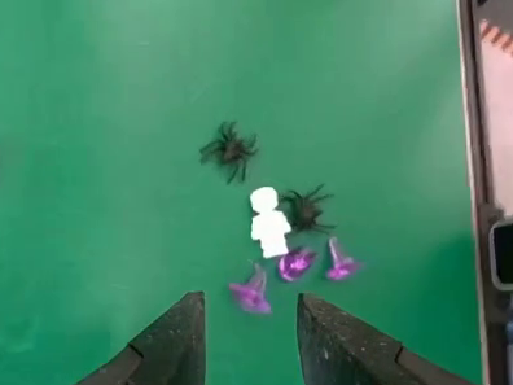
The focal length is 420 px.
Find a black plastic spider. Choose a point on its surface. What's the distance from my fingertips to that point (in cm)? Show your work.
Where the fingertips would meet: pixel (253, 310), depth ≈ 11.0 cm
Black plastic spider: pixel (305, 209), depth ≈ 22.9 cm
Forward = object depth − fingertip depth = 22.9 − 11.0 = 11.9 cm
Right of the fingertips ≈ 3.9 cm
Down from the fingertips ≈ -3.4 cm
Straight-line distance = √(forward² + right² + down²) = √(11.9² + 3.9² + (-3.4)²) = 13.0 cm
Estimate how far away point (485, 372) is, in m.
0.257
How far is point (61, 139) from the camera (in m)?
0.192
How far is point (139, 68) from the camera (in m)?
0.212
